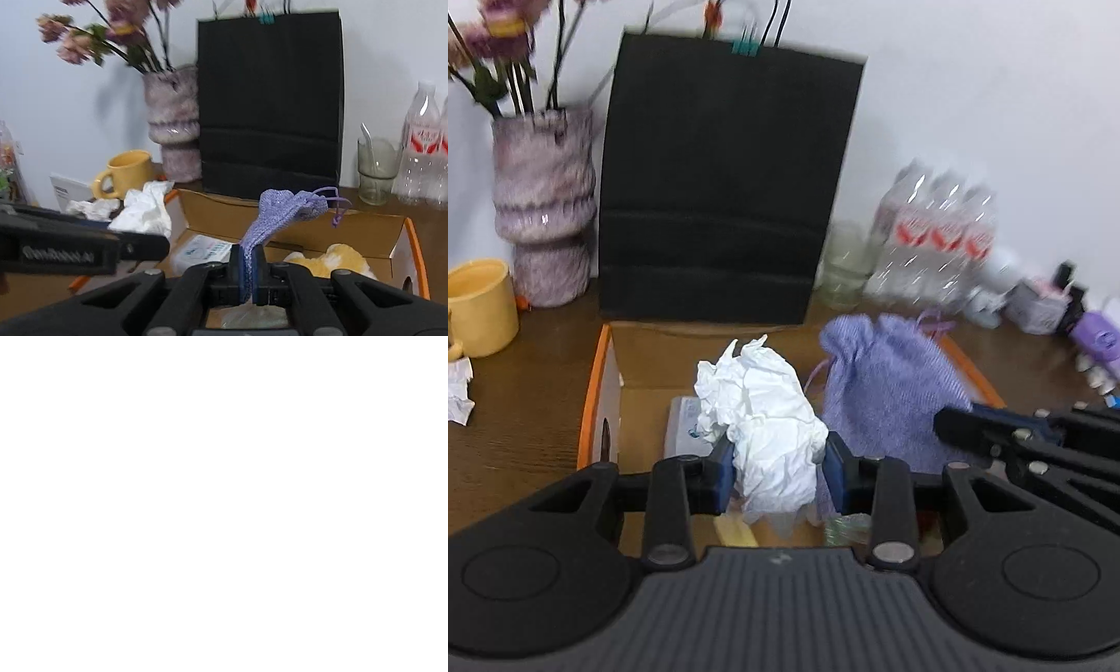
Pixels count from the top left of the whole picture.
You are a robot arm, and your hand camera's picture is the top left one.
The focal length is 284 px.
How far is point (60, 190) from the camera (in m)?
1.117
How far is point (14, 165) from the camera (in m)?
1.307
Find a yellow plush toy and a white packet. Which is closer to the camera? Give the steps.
Yellow plush toy: pixel (333, 260), depth ≈ 28.1 cm
White packet: pixel (203, 248), depth ≈ 33.5 cm
Depths: 28.1 < 33.5
Answer: yellow plush toy
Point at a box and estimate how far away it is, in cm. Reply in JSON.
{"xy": [409, 245], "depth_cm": 28.2}
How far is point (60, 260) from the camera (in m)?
0.098
